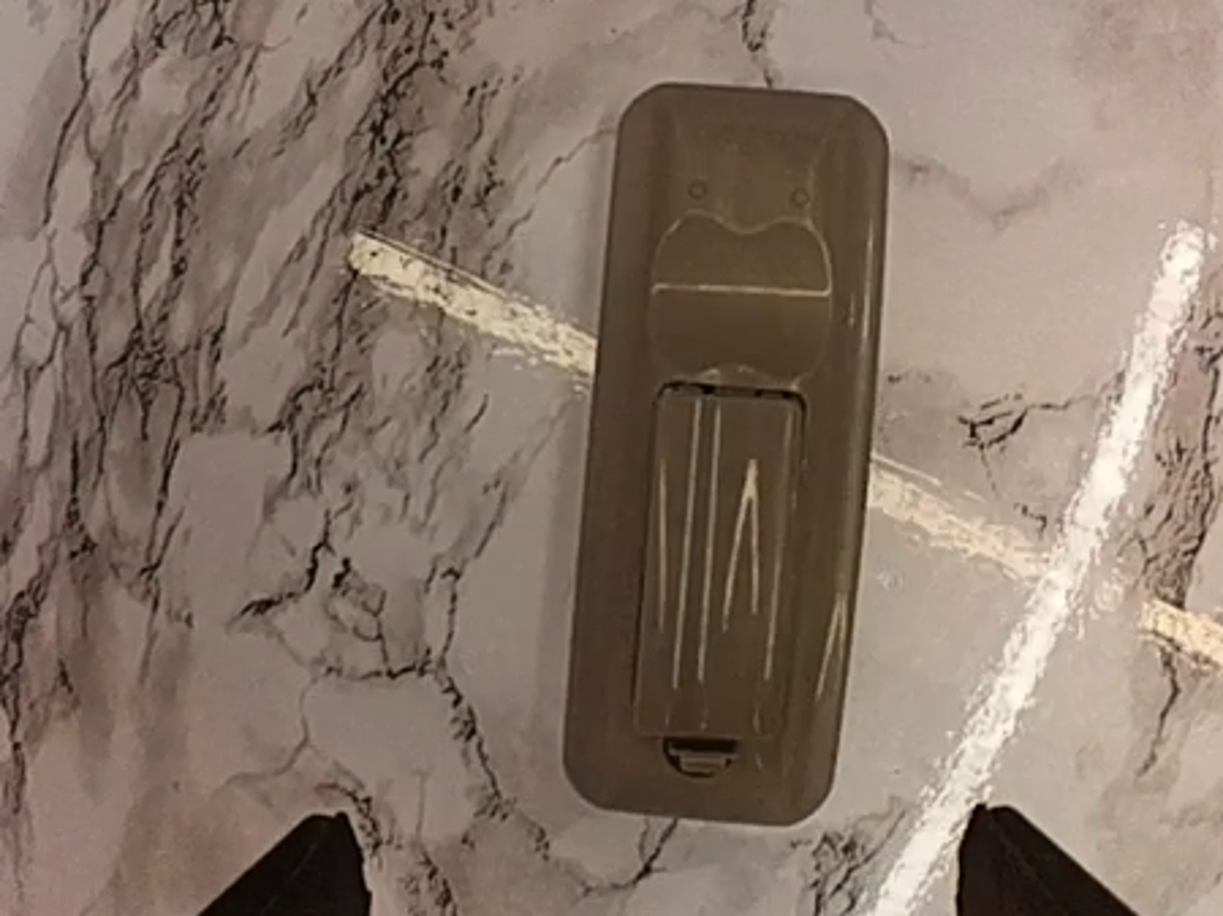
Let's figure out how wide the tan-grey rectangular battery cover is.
A grasp on the tan-grey rectangular battery cover requires a jaw opening of about 4.6 cm.
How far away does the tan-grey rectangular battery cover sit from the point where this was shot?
Relative to the camera, the tan-grey rectangular battery cover sits at a depth of 14.8 cm.
